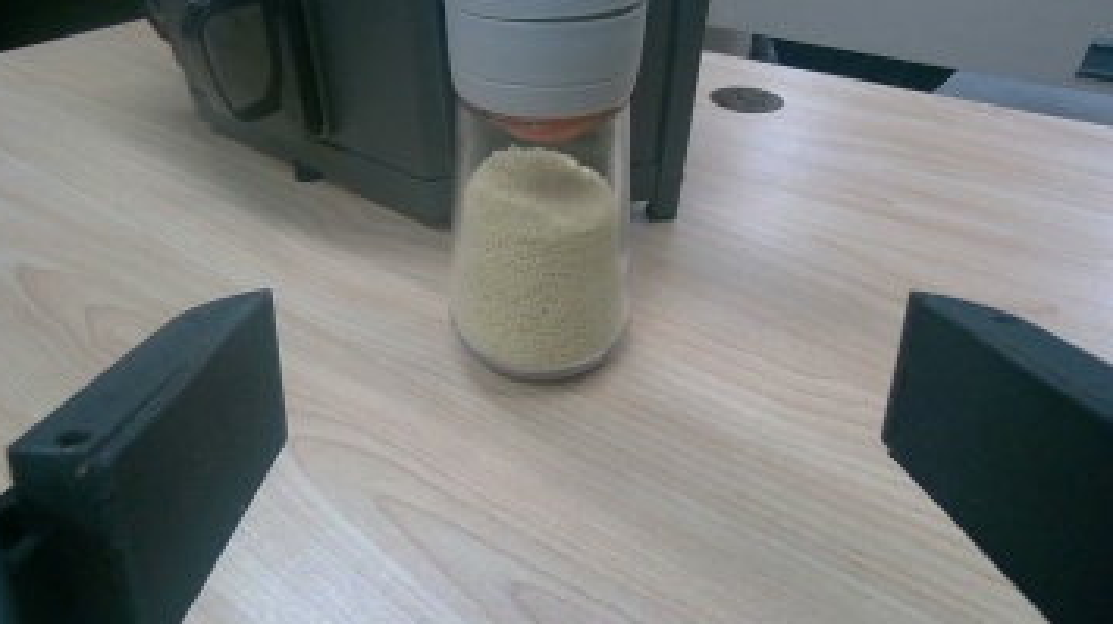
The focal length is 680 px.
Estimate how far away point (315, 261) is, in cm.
33.2
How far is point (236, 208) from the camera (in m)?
0.376
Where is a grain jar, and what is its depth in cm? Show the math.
Pixel: (543, 158)
Edge pixels: (456, 156), (628, 156)
Span in pixels = 628 - 456 = 172 px
True span ≈ 5.8 cm
Distance = focal length × true span / span in pixels = 680 × 5.8 / 172 = 22.9 cm
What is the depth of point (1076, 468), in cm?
7.0
